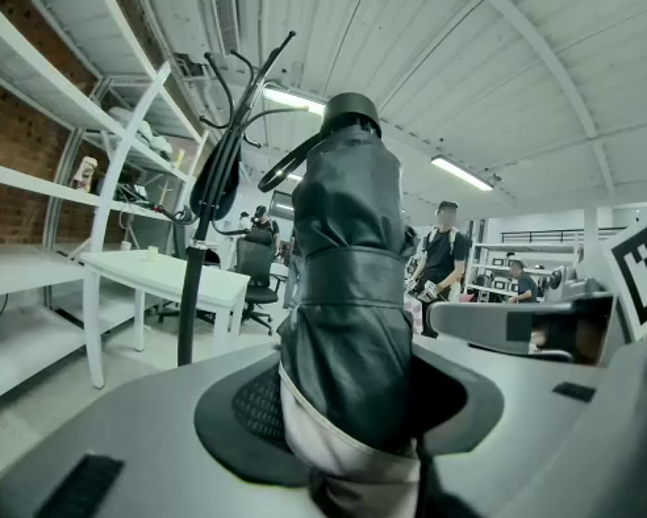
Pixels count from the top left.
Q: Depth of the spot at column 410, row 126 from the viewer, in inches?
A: ~82.7 inches.
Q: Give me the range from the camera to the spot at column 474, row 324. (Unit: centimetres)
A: ~11.4 centimetres.
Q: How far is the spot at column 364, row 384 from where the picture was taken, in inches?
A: ~2.7 inches.
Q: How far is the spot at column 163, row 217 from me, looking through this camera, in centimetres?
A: ~155.3 centimetres.
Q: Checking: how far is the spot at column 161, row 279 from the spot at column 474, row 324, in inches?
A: ~42.0 inches.
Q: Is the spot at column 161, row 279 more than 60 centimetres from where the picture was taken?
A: Yep.
